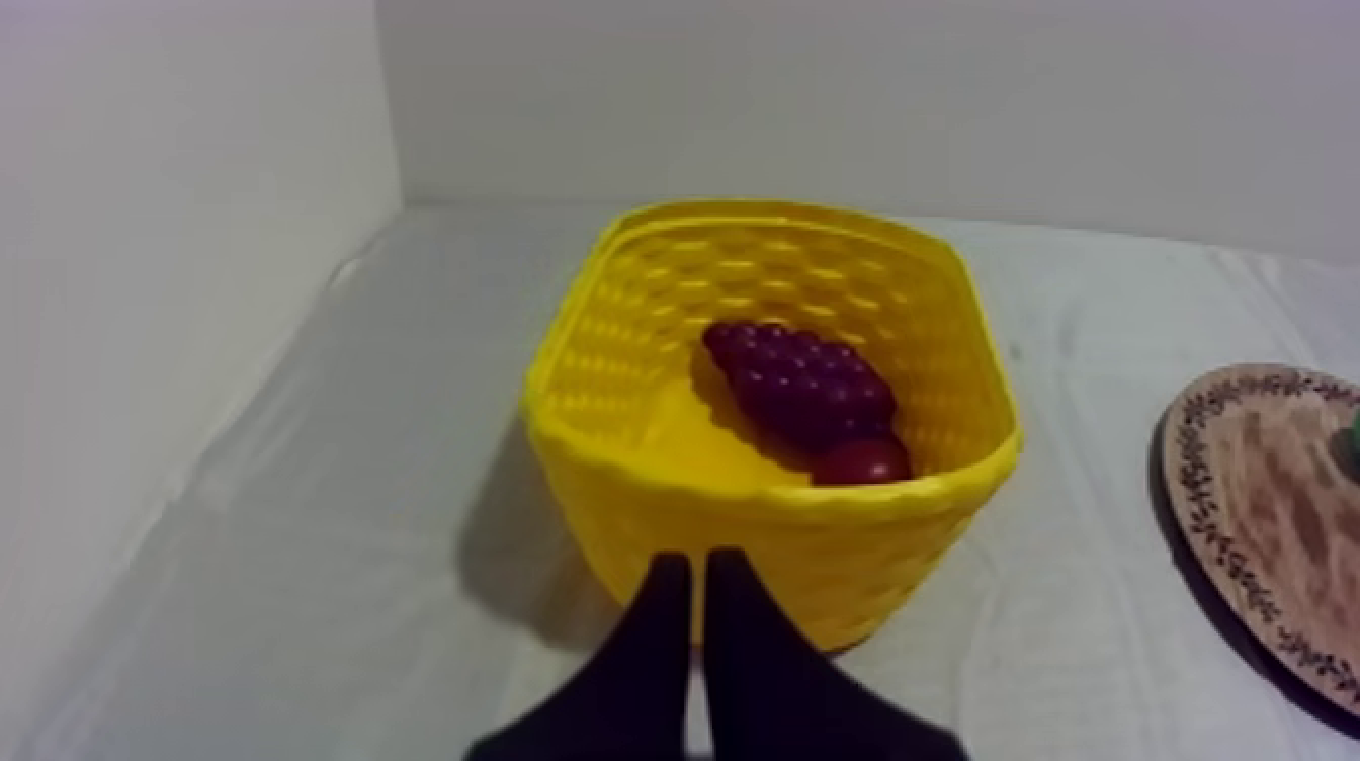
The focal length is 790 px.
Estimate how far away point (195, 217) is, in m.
0.41
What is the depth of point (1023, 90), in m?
0.57
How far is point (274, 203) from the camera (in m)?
0.49
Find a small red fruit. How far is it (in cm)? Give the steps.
Location: (859, 462)
Endpoints: (811, 464), (906, 459)
Apparent size = sqrt((906 - 811)**2 + (464 - 459)**2) = 95 px
True size ~ 4.4 cm
Depth = focal length * true size / apparent size = 790 * 4.4 / 95 = 36.6 cm
